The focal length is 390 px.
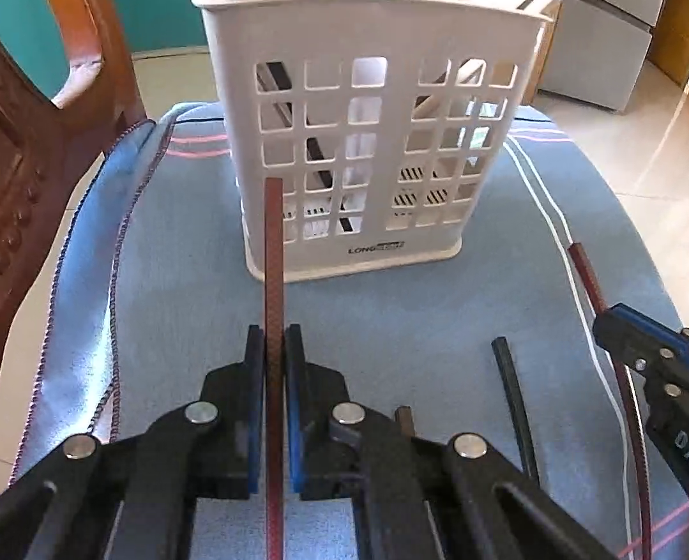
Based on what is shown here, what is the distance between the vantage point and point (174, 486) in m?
0.06

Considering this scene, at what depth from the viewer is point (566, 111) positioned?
1362 millimetres

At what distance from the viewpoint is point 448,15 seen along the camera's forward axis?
111mm

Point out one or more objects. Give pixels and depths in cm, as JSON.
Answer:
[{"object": "blue striped towel", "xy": [193, 276], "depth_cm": 20.6}, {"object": "black chopstick", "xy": [516, 404], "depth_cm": 18.5}, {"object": "red chopstick", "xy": [273, 238], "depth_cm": 12.2}, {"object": "white slotted utensil basket", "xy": [366, 117], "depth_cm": 14.4}]

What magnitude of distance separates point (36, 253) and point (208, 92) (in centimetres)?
115.1

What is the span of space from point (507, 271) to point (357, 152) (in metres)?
0.13

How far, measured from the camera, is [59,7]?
145mm

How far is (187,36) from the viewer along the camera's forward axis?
118.1 centimetres

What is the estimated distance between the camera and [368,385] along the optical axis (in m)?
0.19

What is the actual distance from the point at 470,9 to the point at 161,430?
156mm

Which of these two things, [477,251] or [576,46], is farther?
[576,46]

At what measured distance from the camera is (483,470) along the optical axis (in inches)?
2.64

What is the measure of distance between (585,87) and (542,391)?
1.76 meters

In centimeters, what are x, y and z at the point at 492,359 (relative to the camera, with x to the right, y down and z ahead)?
(8.2, 4.4, 20.2)

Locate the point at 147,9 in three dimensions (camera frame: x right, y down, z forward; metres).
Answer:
(-0.679, -0.983, 1.037)

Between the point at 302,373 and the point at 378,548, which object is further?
the point at 302,373

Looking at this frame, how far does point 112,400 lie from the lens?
0.508 ft

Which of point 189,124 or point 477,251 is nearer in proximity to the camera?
point 477,251
